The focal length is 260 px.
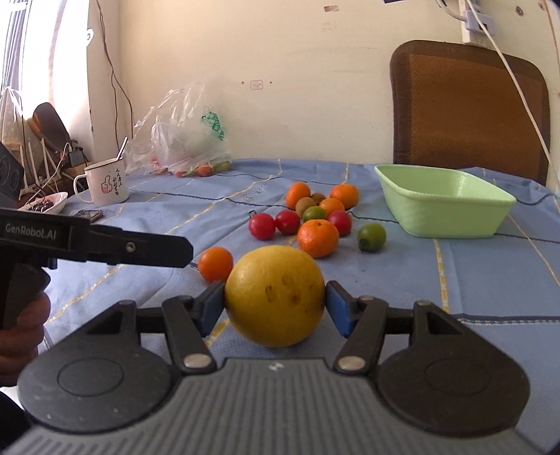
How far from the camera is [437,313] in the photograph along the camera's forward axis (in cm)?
7.4

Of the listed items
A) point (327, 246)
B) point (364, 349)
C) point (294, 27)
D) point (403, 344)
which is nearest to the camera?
point (364, 349)

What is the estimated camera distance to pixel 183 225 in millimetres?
338

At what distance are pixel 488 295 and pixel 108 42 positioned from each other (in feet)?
3.85

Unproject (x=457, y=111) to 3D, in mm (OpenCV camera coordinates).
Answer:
(360, -225, 384)

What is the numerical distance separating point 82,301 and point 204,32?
0.70m

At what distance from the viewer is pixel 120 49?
0.68 meters

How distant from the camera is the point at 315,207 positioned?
30.0 cm

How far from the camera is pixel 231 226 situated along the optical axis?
325 mm

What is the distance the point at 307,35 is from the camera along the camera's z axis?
46.7 centimetres

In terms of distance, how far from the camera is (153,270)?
241 millimetres

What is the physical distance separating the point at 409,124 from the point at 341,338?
461mm

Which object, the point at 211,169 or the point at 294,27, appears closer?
the point at 294,27

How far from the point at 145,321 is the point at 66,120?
3.735ft

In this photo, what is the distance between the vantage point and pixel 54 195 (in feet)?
1.63

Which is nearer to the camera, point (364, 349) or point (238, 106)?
point (364, 349)

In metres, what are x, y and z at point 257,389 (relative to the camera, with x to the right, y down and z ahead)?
(-0.004, 0.034, 0.047)
